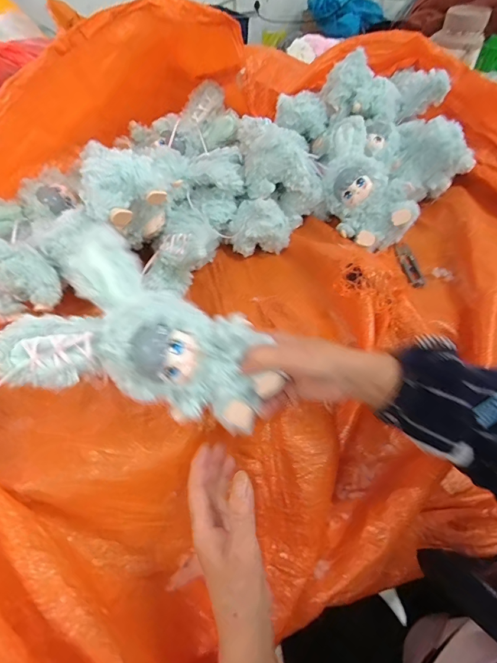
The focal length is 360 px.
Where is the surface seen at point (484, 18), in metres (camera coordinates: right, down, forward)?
(0.470, -0.621, 0.733)

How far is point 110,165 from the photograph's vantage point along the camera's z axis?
1.311 feet

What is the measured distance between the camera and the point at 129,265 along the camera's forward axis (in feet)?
1.044

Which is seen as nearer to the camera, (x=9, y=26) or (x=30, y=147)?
(x=30, y=147)

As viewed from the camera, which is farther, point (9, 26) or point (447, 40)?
point (9, 26)

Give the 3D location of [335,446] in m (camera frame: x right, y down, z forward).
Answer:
(0.095, 0.126, 0.385)

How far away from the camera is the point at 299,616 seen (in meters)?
0.337

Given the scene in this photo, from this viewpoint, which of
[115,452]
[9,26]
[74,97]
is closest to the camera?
[115,452]

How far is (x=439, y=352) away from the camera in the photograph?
30.4cm

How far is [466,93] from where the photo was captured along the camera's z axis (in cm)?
66.7

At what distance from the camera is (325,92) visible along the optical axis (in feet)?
2.112

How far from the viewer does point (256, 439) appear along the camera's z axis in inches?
15.64

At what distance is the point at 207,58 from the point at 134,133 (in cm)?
19.0

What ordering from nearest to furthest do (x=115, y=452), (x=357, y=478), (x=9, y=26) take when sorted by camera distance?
(x=115, y=452), (x=357, y=478), (x=9, y=26)

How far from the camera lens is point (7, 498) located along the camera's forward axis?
31.8 cm

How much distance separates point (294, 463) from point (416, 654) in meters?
0.209

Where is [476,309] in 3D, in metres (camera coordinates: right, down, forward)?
(0.293, -0.028, 0.460)

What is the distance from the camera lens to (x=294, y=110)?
0.633 meters

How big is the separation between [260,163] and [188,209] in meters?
0.120

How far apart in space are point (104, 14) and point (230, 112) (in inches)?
9.22

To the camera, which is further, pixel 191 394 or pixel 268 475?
pixel 268 475

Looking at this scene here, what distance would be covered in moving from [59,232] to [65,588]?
0.359 m

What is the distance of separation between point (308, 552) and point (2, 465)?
0.315m
